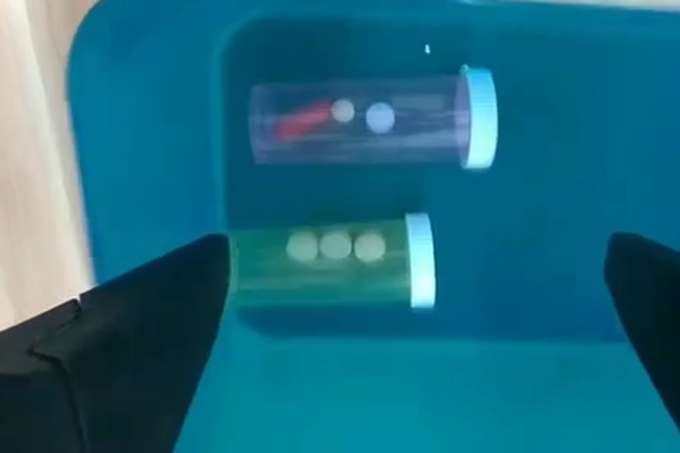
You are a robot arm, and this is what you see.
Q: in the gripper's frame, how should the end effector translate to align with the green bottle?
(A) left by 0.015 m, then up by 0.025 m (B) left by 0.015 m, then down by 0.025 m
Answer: B
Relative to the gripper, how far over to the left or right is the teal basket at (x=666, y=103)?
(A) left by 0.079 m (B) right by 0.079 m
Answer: B
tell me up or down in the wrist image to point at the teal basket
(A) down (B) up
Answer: B
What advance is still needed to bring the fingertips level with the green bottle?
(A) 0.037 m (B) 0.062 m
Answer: A
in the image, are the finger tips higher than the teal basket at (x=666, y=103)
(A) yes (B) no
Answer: B
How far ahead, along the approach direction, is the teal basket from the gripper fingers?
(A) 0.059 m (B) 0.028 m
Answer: A
